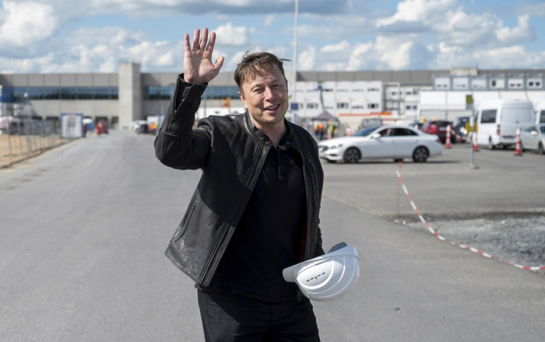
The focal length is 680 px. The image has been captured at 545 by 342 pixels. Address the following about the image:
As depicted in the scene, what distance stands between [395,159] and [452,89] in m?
32.9

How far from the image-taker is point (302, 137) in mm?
3248

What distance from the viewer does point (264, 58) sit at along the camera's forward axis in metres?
3.09

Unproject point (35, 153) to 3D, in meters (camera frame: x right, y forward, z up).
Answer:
(-12.08, 34.56, 0.89)

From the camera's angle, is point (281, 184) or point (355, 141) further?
point (355, 141)

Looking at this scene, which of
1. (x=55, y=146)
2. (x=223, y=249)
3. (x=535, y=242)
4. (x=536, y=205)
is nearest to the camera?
(x=223, y=249)

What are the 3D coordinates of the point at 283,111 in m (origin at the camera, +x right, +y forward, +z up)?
(0.05, 3.10, 0.27)

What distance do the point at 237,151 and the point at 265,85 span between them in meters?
0.33

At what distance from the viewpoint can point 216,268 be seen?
2943 mm

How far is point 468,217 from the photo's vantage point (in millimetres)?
11516

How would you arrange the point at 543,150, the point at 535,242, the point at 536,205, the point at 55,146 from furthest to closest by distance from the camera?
the point at 55,146
the point at 543,150
the point at 536,205
the point at 535,242

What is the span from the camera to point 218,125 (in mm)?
3066

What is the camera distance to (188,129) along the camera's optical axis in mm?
2840

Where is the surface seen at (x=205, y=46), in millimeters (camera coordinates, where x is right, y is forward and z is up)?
(-295, 2971, 547)

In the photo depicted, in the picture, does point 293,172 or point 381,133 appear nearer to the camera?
point 293,172

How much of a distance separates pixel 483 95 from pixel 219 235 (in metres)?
52.1

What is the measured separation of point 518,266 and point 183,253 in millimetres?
5689

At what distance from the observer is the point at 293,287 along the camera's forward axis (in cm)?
304

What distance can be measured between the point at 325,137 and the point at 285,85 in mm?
54317

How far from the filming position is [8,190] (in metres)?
16.3

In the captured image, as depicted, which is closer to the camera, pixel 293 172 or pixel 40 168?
pixel 293 172

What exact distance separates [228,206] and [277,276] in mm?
384

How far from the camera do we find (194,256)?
297cm
